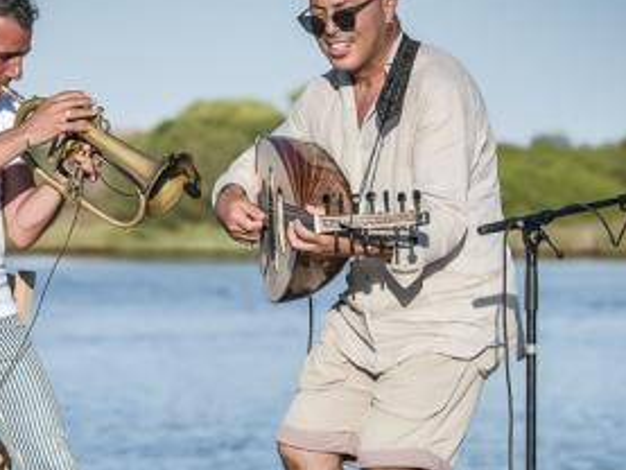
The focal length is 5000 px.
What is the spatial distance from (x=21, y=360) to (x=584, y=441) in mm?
20965

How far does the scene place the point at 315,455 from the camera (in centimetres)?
1205

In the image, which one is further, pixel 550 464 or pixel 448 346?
pixel 550 464

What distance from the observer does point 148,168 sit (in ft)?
37.7

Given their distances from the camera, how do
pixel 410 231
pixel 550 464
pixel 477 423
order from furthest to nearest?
1. pixel 477 423
2. pixel 550 464
3. pixel 410 231

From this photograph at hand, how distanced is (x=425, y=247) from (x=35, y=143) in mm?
920

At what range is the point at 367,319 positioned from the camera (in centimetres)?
1196

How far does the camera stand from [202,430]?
34.4 meters

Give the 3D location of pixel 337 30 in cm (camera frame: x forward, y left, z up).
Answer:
(1170, -6, 48)

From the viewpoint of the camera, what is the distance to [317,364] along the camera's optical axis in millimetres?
12161

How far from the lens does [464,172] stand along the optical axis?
37.8 ft

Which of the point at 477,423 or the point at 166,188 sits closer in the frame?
the point at 166,188

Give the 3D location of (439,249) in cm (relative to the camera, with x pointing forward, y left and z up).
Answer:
(1129, -29, -3)

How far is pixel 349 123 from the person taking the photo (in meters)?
12.0

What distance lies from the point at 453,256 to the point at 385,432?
0.45m

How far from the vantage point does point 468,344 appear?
38.4 feet

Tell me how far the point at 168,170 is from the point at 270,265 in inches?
14.1

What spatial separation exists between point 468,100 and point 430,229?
521 mm

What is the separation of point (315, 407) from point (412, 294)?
0.46 m

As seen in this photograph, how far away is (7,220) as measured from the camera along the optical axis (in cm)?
1206

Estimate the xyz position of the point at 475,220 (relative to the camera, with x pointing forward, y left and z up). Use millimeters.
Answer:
(11696, -380, 34)

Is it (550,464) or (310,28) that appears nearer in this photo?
(310,28)

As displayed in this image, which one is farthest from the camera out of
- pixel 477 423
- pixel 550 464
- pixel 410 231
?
pixel 477 423
